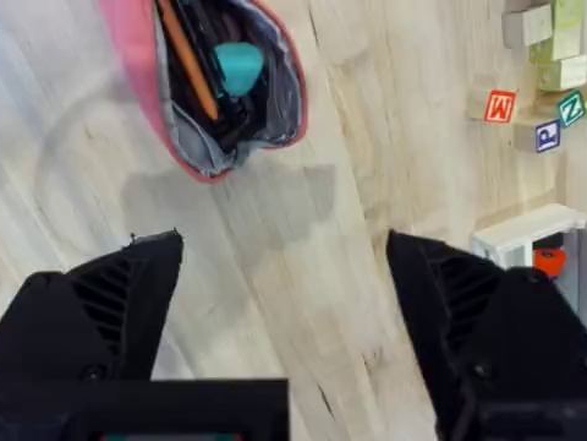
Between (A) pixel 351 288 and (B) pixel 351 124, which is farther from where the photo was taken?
(A) pixel 351 288

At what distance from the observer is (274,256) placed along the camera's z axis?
0.449m

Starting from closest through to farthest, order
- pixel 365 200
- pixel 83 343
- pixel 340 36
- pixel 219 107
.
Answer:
1. pixel 83 343
2. pixel 219 107
3. pixel 340 36
4. pixel 365 200

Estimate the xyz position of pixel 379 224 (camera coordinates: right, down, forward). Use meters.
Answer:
(0.090, 0.004, 0.470)

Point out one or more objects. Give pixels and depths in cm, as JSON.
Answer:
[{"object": "orange pen", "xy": [185, 61], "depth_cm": 33.0}]

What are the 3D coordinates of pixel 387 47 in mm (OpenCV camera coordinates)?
(85, -158, 409)

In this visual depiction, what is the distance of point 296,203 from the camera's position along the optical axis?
1.432 feet

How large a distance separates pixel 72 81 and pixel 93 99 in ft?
0.065

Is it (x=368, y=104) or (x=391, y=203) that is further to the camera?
(x=391, y=203)

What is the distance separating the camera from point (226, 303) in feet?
1.484

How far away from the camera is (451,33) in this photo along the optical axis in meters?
0.421

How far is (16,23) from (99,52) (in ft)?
0.194

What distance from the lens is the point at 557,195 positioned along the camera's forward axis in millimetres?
523

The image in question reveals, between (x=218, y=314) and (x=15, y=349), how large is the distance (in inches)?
13.65

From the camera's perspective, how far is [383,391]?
1.812 ft

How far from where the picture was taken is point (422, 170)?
0.463m

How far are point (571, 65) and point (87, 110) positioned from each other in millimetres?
446

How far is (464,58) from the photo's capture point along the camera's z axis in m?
0.433
